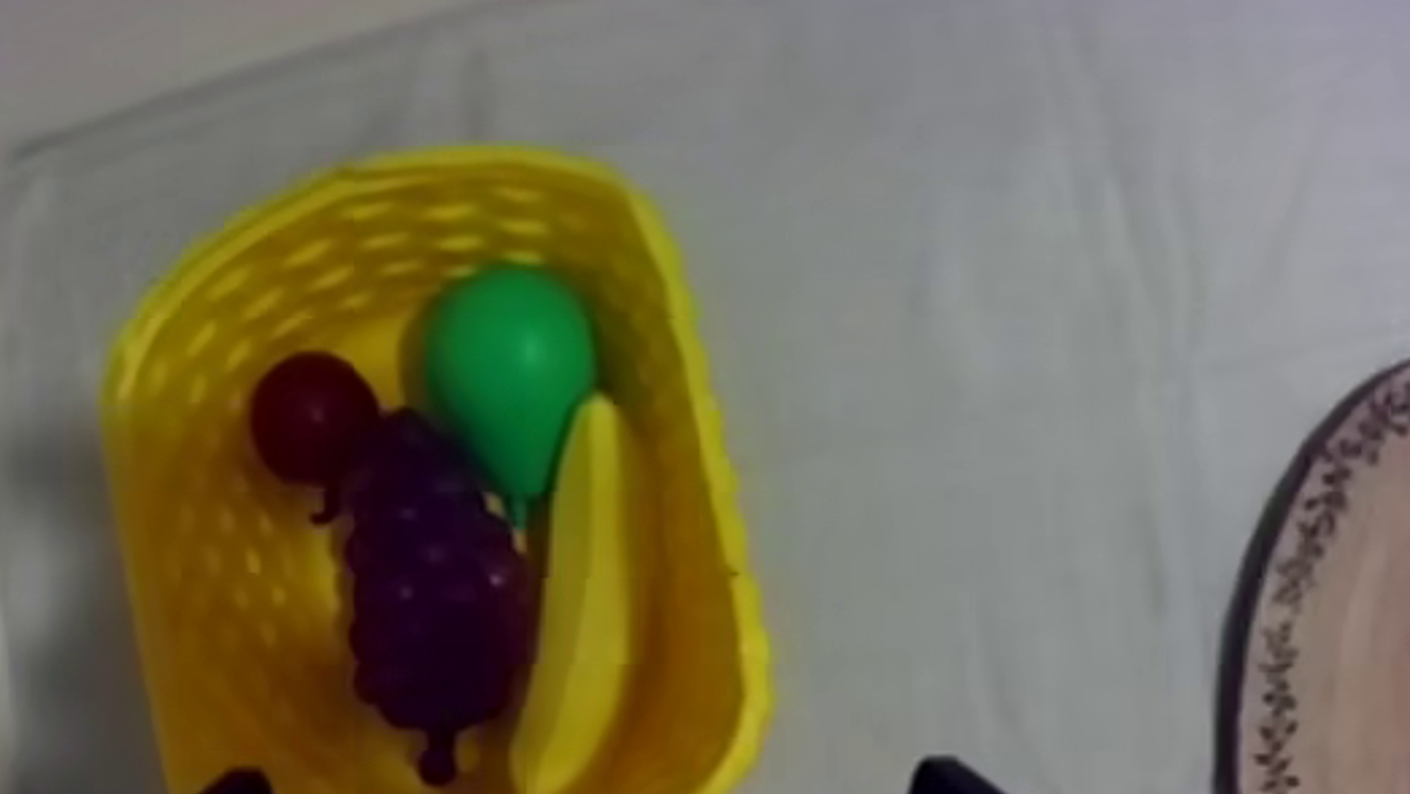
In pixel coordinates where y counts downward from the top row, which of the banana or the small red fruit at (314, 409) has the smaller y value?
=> The small red fruit.
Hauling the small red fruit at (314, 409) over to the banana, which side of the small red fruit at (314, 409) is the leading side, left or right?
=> Right.
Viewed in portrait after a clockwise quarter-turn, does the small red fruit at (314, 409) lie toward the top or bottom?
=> Top.
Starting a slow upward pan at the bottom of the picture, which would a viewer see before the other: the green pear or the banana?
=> The banana.
